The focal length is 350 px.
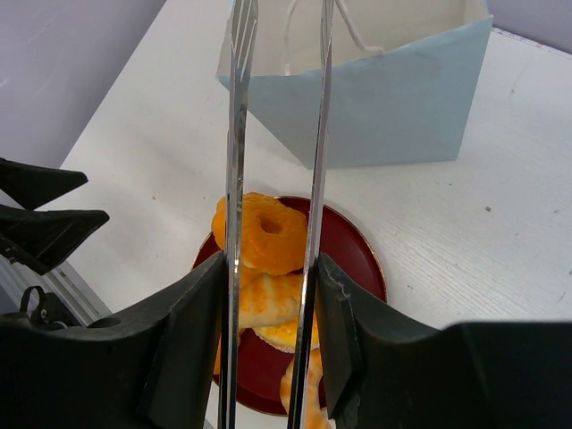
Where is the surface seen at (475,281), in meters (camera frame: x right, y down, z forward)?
(0.240, 0.078, 0.439)

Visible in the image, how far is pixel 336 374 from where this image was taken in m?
0.087

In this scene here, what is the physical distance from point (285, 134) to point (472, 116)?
268mm

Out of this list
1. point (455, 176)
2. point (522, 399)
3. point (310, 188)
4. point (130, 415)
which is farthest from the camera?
point (310, 188)

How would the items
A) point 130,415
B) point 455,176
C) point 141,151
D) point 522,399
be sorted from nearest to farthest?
point 522,399 < point 130,415 < point 455,176 < point 141,151

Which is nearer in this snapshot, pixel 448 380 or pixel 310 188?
pixel 448 380

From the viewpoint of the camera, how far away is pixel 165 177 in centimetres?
63.1

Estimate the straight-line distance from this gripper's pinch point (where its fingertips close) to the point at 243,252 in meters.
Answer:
0.272

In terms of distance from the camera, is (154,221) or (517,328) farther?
(154,221)

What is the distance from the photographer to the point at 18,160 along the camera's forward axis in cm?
69.6

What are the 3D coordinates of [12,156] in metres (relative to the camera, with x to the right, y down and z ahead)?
(-0.543, -0.125, 0.685)

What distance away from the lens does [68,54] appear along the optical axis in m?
0.664

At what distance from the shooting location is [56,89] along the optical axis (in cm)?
68.1

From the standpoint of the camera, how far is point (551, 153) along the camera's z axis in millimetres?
434

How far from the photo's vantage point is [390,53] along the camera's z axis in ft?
0.822

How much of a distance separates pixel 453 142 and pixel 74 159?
70.9 centimetres

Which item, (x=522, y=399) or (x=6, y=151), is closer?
(x=522, y=399)

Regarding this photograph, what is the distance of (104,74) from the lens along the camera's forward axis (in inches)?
28.93

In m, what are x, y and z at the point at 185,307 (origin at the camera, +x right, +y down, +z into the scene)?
(-0.025, 0.022, 0.086)

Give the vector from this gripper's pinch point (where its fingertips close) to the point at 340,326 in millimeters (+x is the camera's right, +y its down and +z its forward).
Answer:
(19, 8, -69)

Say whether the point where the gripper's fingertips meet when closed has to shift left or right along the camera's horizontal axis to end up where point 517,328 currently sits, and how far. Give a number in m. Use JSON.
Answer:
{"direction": "right", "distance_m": 0.029}

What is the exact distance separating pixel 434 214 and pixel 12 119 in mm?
760

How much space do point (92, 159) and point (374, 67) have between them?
2.078ft

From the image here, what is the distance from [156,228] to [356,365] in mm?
605

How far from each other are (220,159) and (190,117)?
11.0 centimetres

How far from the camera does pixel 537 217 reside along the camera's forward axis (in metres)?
0.428

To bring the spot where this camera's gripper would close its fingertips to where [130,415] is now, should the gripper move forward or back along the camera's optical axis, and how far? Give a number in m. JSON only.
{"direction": "back", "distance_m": 0.087}
